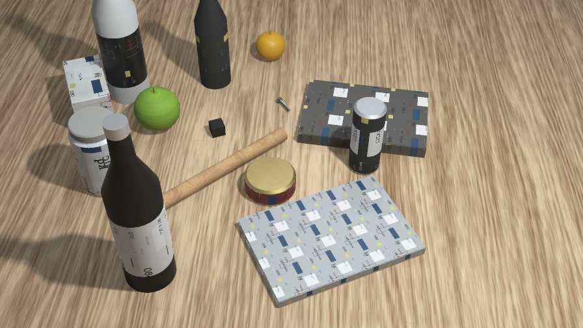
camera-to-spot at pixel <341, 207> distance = 1079 millimeters
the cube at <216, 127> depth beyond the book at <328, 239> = 164 millimeters
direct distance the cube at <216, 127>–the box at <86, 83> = 246 millimeters
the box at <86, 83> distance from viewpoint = 1204 millimeters
